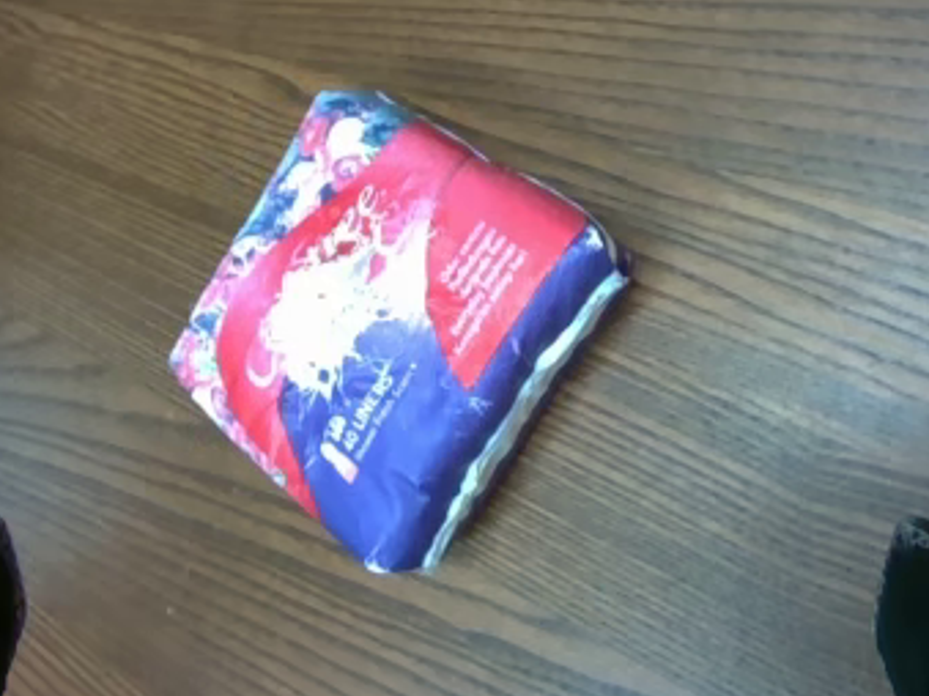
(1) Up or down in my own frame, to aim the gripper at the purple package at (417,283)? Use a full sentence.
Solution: For pointing at the purple package at (417,283), the required vertical shift in the tool frame is down.
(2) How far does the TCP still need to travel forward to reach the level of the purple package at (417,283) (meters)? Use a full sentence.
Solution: Along the gripper's pointing direction, the purple package at (417,283) lies ahead of the fingertips by 0.181 m.
